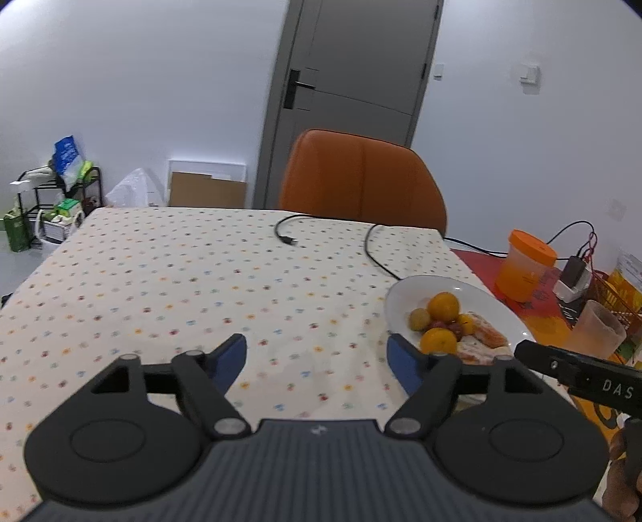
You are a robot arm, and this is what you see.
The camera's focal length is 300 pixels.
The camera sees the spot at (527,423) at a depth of 5.0 centimeters.
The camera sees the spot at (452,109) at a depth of 128.0 centimeters.
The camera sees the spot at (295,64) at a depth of 133.6 centimeters.
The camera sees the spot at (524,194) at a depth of 88.4 centimeters.
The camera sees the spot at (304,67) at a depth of 135.3 centimeters.
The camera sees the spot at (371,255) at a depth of 45.7 centimeters.
